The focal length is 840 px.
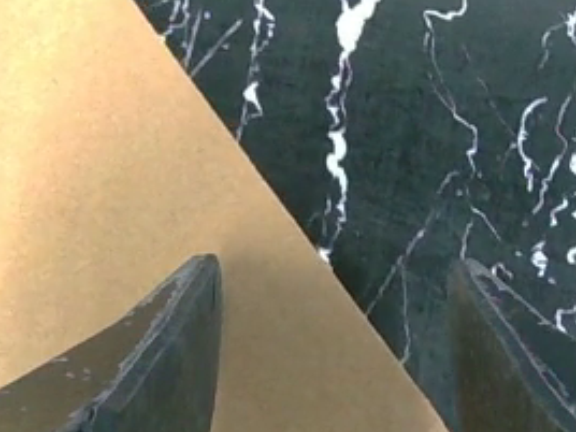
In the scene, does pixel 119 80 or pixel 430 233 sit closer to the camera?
pixel 119 80

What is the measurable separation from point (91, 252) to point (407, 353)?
0.670 ft

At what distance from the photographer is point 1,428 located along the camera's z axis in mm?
79

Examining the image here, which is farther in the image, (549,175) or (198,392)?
(549,175)

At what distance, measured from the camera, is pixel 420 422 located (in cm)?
16.5

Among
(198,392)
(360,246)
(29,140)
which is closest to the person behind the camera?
(198,392)

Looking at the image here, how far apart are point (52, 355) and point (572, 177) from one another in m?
0.255

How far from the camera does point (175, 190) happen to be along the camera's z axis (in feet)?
0.530

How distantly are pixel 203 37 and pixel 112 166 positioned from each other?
19.8 centimetres

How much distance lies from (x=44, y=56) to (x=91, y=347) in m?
0.075

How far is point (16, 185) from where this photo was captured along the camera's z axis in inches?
6.02

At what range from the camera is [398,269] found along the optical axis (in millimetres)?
338

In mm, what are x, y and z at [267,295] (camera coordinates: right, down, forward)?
(-4, 15, 162)

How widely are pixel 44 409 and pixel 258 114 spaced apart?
26.6cm

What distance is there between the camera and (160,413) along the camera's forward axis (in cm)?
10.1

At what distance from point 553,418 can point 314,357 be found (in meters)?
0.086

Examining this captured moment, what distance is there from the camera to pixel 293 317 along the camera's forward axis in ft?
0.534

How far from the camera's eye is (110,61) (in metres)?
0.164

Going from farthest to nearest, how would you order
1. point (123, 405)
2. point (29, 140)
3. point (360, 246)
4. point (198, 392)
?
point (360, 246)
point (29, 140)
point (198, 392)
point (123, 405)

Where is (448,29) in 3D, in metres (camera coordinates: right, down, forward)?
(0.068, -0.079, 0.349)

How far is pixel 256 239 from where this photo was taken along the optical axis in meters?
0.164

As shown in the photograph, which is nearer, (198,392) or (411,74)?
(198,392)

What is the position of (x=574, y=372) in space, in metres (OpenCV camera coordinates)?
(0.032, 0.017, 0.092)
